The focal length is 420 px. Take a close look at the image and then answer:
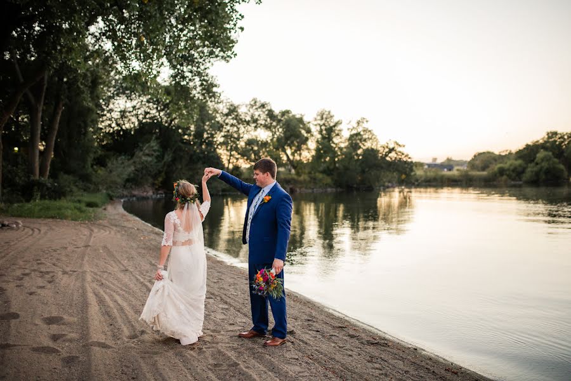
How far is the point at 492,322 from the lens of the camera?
8.12m

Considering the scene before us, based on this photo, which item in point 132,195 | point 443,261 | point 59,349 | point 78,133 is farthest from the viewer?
point 132,195

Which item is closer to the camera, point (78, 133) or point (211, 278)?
point (211, 278)

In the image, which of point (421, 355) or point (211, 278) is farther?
point (211, 278)

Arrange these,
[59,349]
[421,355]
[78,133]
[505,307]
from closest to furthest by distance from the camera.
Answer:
1. [59,349]
2. [421,355]
3. [505,307]
4. [78,133]

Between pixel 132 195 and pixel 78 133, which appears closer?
pixel 78 133

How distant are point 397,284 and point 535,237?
11599 millimetres

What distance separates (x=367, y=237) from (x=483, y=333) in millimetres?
12177

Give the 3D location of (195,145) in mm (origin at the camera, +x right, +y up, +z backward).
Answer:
(-12608, 6371, -58688)

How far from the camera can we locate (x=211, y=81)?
73.5 ft

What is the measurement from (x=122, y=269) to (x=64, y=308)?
334 centimetres

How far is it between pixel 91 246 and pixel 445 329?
9.87 meters

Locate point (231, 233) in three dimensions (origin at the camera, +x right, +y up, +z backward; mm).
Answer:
(-2630, -2132, -20500)

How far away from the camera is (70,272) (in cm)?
864

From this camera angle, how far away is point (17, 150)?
1144 inches

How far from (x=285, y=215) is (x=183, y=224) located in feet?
4.38

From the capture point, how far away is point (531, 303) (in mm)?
9422

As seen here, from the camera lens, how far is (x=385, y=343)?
6.13m

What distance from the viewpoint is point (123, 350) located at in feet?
15.9

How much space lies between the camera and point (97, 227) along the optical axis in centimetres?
1734

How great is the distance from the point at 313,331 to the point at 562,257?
12.5 meters

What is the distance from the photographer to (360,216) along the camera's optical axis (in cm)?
3031

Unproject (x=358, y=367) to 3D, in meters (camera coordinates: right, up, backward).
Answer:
(0.86, -2.11, -4.97)
